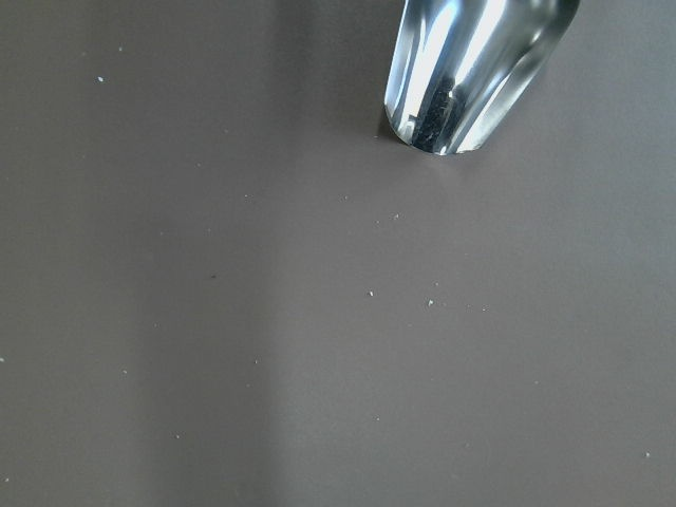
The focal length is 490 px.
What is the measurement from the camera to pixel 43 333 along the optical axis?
0.329 metres

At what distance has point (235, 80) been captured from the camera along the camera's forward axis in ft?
1.046

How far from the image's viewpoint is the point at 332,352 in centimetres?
33.4

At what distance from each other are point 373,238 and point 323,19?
14.6 cm

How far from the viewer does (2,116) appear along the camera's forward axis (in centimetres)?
31.8

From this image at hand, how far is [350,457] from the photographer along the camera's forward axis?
0.340 meters

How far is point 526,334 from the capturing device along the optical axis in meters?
0.335

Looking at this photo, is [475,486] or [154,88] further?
[475,486]

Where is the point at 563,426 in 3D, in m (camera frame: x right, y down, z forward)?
(0.156, 0.122, 0.341)

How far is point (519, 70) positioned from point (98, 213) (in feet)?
0.950

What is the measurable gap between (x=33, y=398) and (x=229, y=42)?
0.274m

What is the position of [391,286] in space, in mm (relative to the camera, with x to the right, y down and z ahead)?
(35, 24, 331)

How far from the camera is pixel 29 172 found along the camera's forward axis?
1.054 ft

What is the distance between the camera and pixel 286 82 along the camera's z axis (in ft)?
1.048

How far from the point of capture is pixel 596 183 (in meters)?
0.328

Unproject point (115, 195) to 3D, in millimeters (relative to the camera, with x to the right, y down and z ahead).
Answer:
(-148, -37, 323)

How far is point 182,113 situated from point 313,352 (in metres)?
0.181

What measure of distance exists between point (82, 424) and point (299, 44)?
29.5 cm

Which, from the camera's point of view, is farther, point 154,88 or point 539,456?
point 539,456

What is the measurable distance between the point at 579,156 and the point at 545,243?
0.062 m
